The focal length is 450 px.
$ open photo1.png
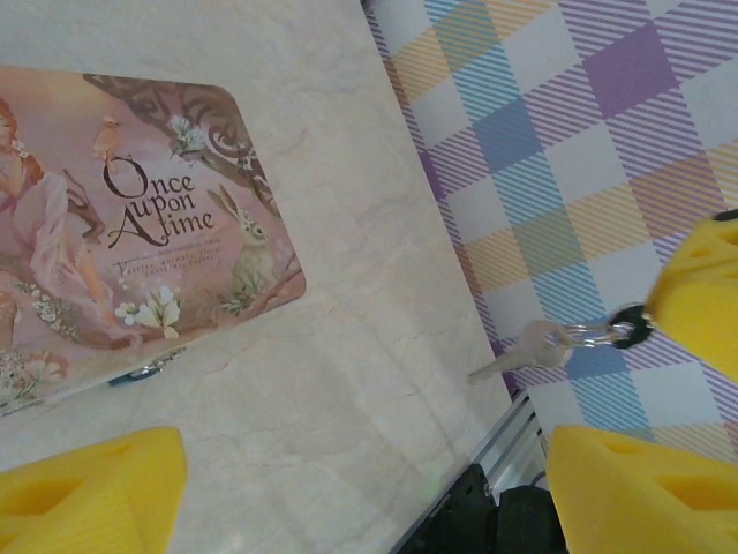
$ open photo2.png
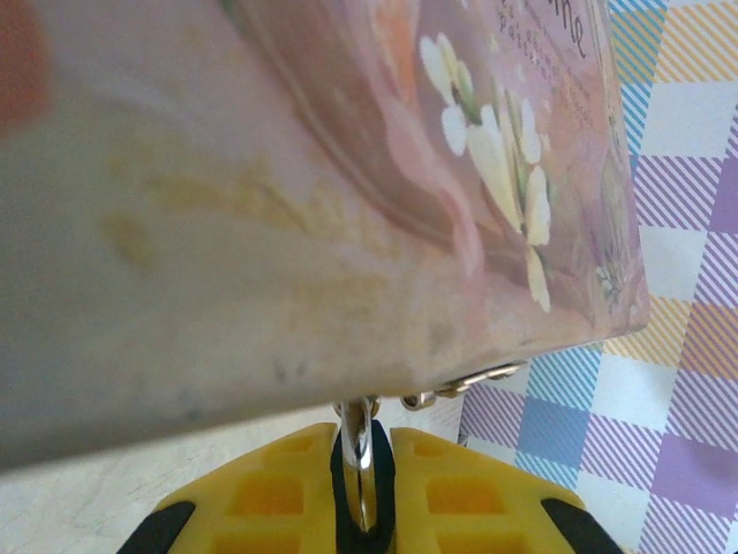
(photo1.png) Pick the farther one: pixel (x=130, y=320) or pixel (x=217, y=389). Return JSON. {"value": "pixel (x=217, y=389)"}
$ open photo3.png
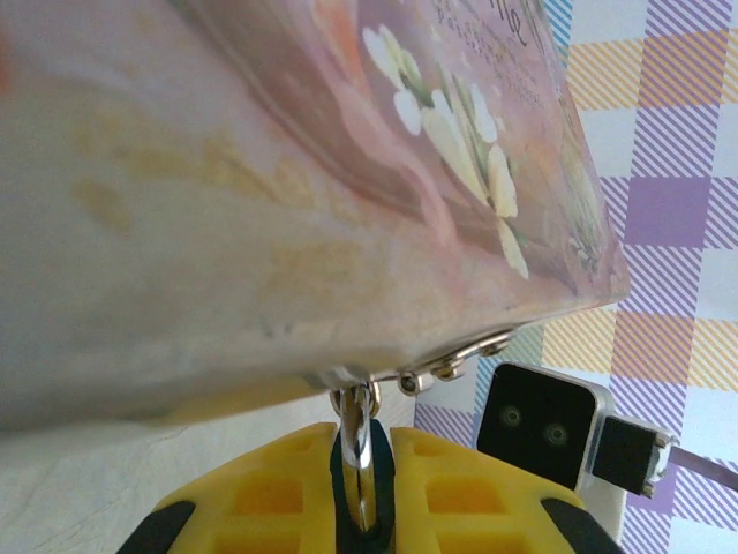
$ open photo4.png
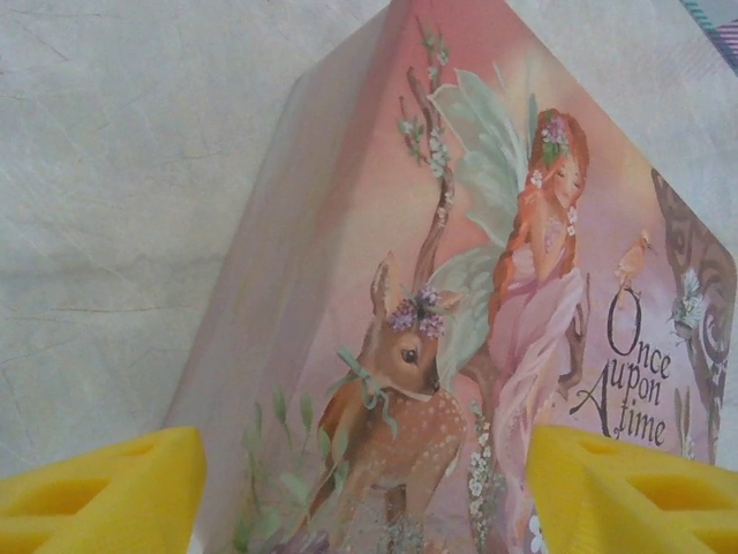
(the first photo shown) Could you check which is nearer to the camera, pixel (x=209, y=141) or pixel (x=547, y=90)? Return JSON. {"value": "pixel (x=209, y=141)"}
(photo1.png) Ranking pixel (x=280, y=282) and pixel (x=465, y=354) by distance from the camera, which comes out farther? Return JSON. {"value": "pixel (x=465, y=354)"}
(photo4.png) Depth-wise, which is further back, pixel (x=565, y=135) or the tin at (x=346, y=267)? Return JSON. {"value": "pixel (x=565, y=135)"}
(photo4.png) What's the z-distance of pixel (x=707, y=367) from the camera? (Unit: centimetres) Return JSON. {"value_cm": 22.1}
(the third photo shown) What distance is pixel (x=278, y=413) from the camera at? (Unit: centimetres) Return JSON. {"value_cm": 30.6}
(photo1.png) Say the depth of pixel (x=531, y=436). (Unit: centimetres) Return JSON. {"value_cm": 72.9}
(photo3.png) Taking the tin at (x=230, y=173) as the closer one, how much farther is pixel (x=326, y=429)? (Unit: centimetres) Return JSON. {"value_cm": 3.5}
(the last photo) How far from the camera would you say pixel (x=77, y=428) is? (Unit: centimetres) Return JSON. {"value_cm": 14.7}
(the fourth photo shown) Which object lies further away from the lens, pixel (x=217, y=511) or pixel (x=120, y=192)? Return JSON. {"value": "pixel (x=120, y=192)"}
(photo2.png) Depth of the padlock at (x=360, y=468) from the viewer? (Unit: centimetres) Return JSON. {"value_cm": 7.1}
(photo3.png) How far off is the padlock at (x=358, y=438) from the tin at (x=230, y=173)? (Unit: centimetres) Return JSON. {"value_cm": 4.6}
